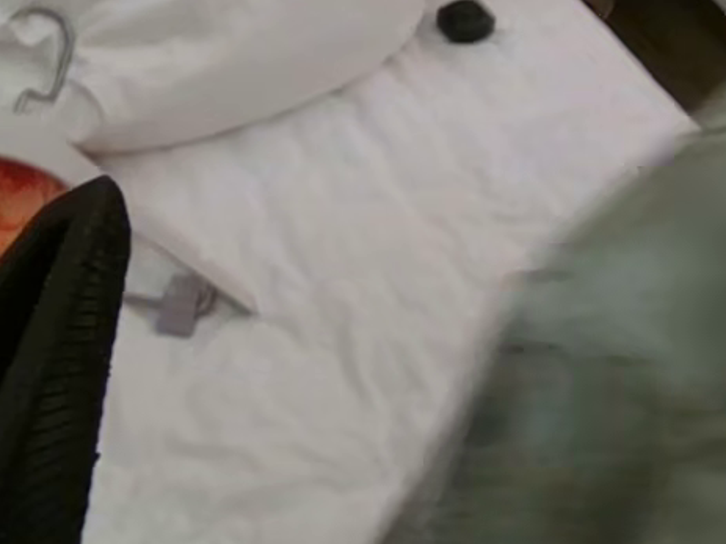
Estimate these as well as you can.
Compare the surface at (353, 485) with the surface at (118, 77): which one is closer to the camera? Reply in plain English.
Measured from the camera, the closer of the surface at (353, 485) and the surface at (118, 77) is the surface at (353, 485).
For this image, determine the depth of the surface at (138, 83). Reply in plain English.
The estimated depth of the surface at (138, 83) from the camera is 85.0cm.
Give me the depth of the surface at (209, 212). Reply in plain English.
Looking through the camera, the surface at (209, 212) is about 88.3cm away.
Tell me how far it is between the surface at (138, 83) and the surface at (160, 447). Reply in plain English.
In the real scene, the surface at (138, 83) and the surface at (160, 447) are separated by 31.3cm, point to point.
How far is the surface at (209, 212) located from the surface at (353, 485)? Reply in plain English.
The 3D distance between the surface at (209, 212) and the surface at (353, 485) comes to 29.2cm.
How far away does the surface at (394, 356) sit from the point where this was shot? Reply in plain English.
The picture puts the surface at (394, 356) at a depth of 79.4cm.
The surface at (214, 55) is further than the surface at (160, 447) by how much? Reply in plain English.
How much farther the surface at (214, 55) is than the surface at (160, 447) from the camera: 14.2cm.
